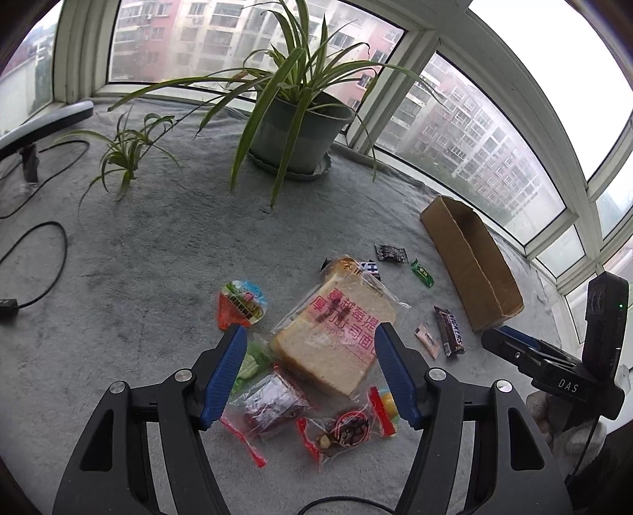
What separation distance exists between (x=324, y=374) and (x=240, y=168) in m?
0.288

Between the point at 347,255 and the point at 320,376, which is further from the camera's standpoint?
the point at 347,255

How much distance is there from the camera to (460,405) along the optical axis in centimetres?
5.6

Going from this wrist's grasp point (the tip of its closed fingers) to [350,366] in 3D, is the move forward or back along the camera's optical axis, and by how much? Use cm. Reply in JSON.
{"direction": "forward", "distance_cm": 5.5}

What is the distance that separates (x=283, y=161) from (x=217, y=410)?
22.9 cm

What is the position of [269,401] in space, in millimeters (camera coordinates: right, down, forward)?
(-30, 96, 149)

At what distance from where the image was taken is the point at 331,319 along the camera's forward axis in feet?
0.653

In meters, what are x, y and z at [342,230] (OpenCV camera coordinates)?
(0.042, -0.044, 0.328)

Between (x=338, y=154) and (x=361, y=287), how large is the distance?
0.340 m

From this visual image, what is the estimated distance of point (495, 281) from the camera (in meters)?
0.419

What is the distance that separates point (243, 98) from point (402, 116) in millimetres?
348

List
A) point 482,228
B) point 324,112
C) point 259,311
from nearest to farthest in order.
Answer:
point 259,311
point 324,112
point 482,228

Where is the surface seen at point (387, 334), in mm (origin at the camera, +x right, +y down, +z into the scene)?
(34, 32, 103)

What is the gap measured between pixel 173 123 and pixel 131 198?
0.207 m

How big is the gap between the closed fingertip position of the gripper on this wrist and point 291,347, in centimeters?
6.2

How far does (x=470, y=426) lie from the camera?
0.222 meters

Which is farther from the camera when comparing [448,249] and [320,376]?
[448,249]

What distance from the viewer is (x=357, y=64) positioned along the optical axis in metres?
0.192

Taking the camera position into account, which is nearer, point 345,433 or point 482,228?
point 345,433

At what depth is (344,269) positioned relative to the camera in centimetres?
22.4

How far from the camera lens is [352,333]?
197 mm

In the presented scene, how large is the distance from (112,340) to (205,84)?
51.1 centimetres

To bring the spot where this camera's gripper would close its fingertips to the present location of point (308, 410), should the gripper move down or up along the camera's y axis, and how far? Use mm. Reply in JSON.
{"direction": "down", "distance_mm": 81}

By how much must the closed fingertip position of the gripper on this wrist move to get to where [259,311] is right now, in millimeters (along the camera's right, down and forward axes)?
(-45, 7, 72)

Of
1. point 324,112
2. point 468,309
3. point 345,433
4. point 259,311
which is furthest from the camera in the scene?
point 468,309

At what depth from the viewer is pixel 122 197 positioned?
218 millimetres

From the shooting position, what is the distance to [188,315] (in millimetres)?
190
